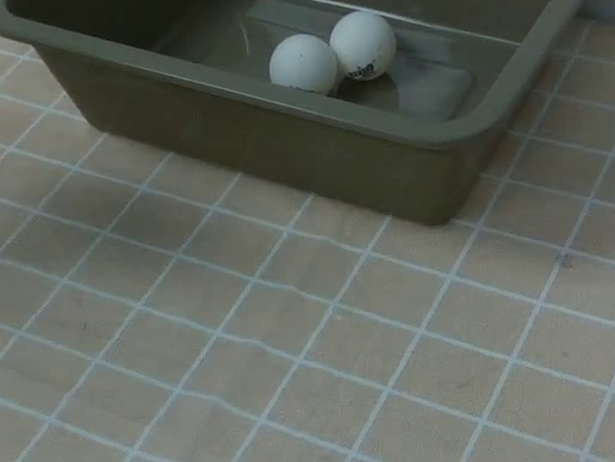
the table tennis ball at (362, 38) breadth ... 3.7 cm
